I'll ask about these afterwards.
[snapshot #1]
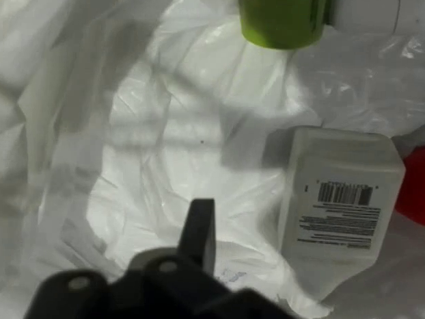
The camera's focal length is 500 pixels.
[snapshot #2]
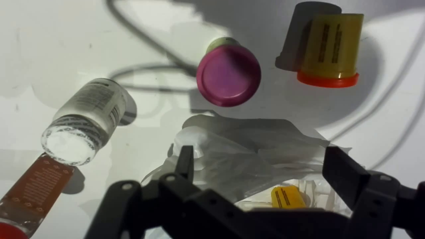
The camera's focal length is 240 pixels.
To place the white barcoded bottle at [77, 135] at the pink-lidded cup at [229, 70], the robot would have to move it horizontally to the right in the image.
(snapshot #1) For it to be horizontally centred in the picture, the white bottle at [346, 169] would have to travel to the left.
